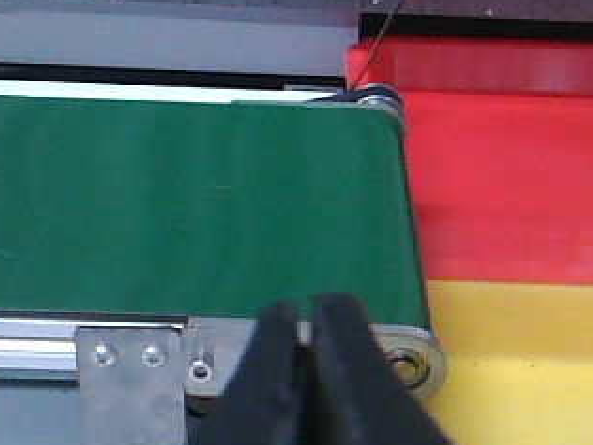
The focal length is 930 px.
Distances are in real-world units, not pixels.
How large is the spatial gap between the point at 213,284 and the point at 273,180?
70 millimetres

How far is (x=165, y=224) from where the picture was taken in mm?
340

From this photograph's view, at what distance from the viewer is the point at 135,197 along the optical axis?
35.4cm

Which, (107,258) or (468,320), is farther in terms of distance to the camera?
(468,320)

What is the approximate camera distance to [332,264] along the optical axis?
32.2cm

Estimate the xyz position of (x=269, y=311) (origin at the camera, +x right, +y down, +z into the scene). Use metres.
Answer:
(-0.003, 0.010, 0.109)

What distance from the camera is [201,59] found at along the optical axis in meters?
0.60

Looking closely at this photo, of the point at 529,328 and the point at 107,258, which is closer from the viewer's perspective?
the point at 107,258

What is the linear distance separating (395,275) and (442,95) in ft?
0.96

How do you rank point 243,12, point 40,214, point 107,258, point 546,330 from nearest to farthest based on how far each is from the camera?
point 107,258
point 40,214
point 546,330
point 243,12

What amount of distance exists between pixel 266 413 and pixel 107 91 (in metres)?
0.52

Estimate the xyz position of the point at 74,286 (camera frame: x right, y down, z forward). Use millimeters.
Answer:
(-72, 21, 308)

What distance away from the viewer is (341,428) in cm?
8.6

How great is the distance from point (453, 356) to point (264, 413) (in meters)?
0.31

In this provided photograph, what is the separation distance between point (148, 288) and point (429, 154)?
0.26m

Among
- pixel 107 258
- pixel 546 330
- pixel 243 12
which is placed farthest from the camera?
pixel 243 12

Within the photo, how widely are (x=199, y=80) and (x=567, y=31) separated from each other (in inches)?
9.37

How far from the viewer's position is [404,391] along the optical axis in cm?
9.2

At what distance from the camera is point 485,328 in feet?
1.25

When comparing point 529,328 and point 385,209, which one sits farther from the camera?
point 529,328

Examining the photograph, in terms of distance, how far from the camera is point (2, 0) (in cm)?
58.4

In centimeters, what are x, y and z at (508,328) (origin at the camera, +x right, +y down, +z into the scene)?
(8.5, 4.2, 38.2)

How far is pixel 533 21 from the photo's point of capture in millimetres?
574
